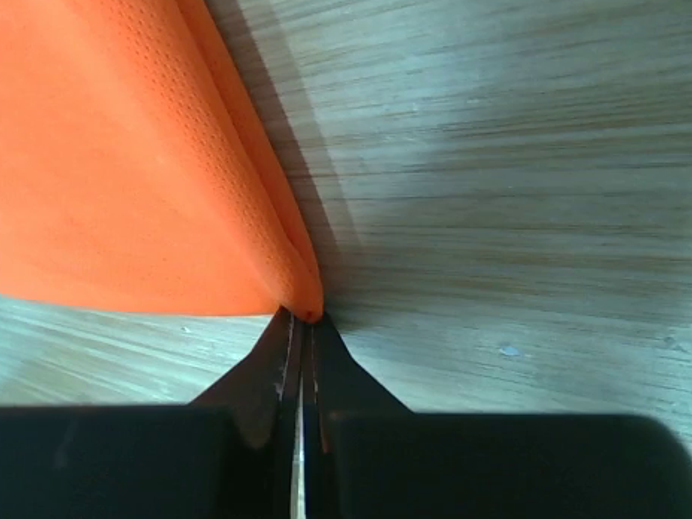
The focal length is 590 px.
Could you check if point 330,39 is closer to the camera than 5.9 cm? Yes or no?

no

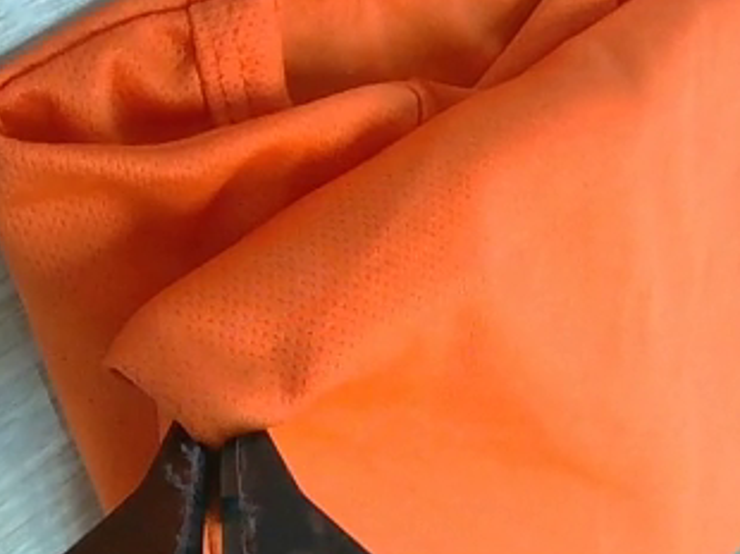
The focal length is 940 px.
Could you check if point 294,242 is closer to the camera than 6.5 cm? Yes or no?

no

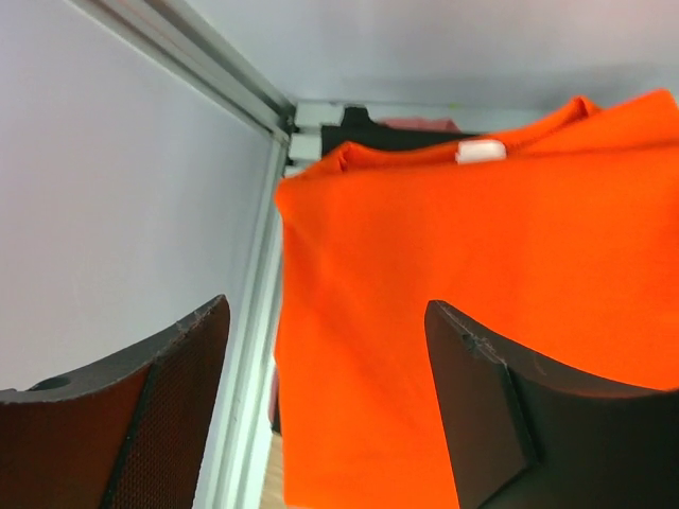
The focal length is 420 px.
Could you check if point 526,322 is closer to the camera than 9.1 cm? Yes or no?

no

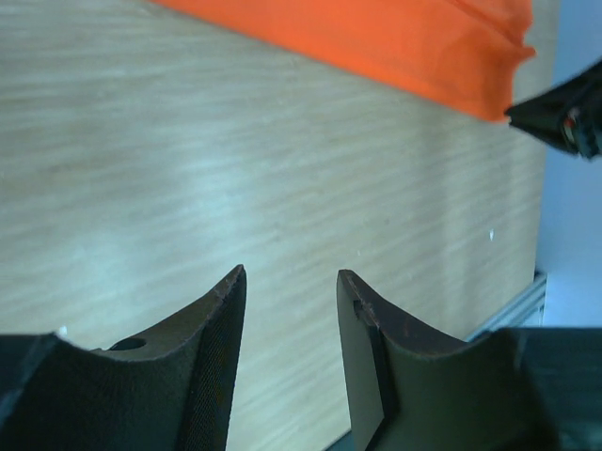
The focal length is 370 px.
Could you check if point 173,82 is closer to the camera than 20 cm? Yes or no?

no

